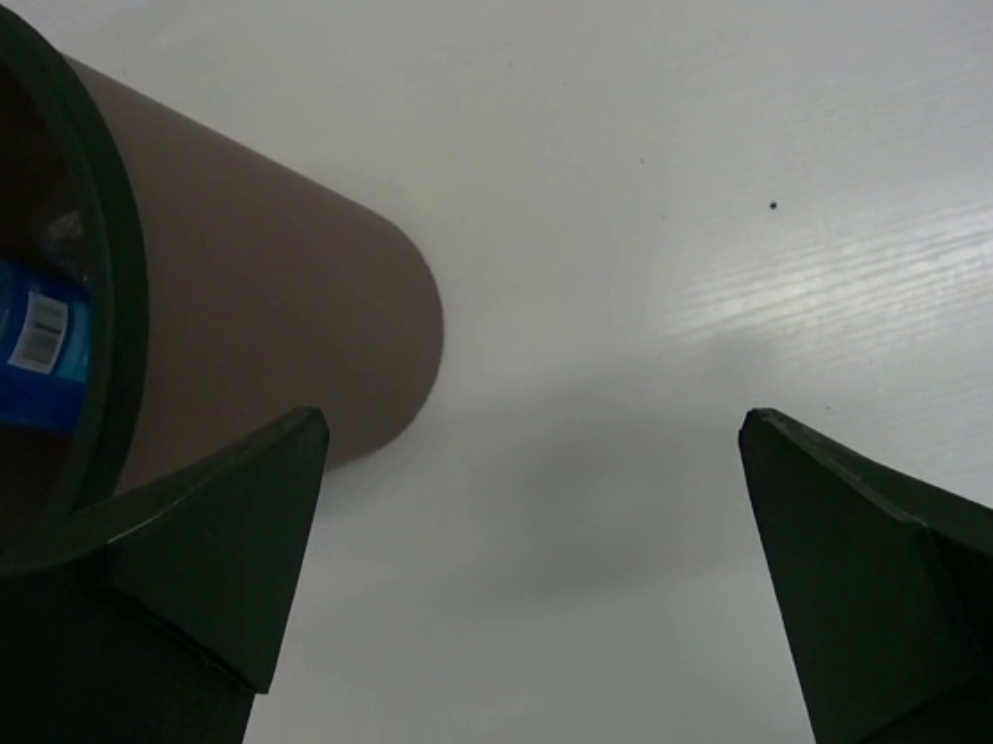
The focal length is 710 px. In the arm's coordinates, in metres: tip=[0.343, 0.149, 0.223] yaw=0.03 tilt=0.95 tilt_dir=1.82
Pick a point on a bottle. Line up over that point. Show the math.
Bottle: at (24, 319)
Spot straight below the gripper: (665, 390)
Error right in the image ~ -0.222 m
Error up in the image ~ 0.033 m
Image right, in the arm's axes = (cos(yaw), sin(yaw)) = (cos(0.03), sin(0.03)) = (1.000, 0.030)
Image up, in the arm's axes = (-sin(yaw), cos(yaw)) = (-0.030, 1.000)
Move = error right * image right + error up * image up = -0.222 * (1.000, 0.030) + 0.033 * (-0.030, 1.000) = (-0.223, 0.026) m
Target = tip + move = (0.343, 0.149) + (-0.223, 0.026) = (0.120, 0.175) m
Distance to move = sqrt((-0.223)**2 + 0.026**2) = 0.225 m
Lined up before the move (within 0.02 m)? 0.225 >= 0.02, so no
